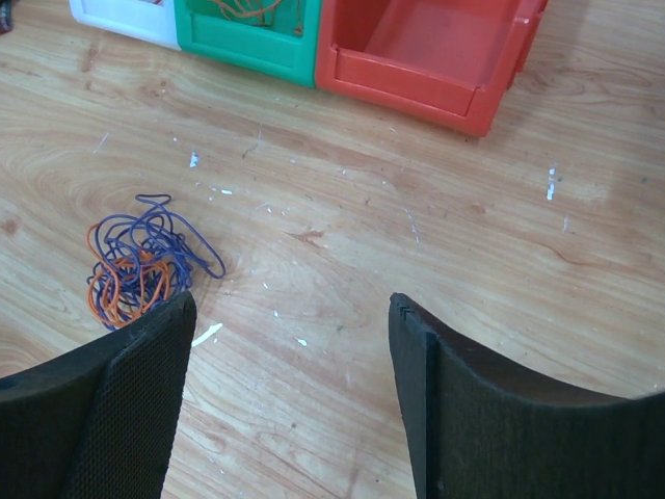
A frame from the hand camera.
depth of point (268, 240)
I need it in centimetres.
Point (268, 240) sits about 31.2 cm away.

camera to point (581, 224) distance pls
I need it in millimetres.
Around 275 mm.

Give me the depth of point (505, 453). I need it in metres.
Roughly 0.063 m from the viewpoint.

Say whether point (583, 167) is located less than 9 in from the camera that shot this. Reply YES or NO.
NO

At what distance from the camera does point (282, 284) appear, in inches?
I'd say 11.8 in.

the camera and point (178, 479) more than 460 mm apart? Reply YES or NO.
NO

